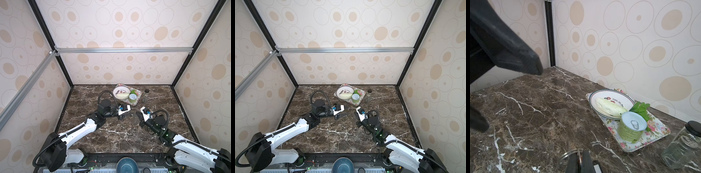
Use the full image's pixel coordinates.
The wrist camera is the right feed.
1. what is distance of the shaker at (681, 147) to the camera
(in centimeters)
26.6 centimeters.
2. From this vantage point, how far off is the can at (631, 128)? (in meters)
0.316 meters.
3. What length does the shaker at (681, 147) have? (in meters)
0.092 meters.
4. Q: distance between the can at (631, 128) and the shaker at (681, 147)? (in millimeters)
115 millimeters.
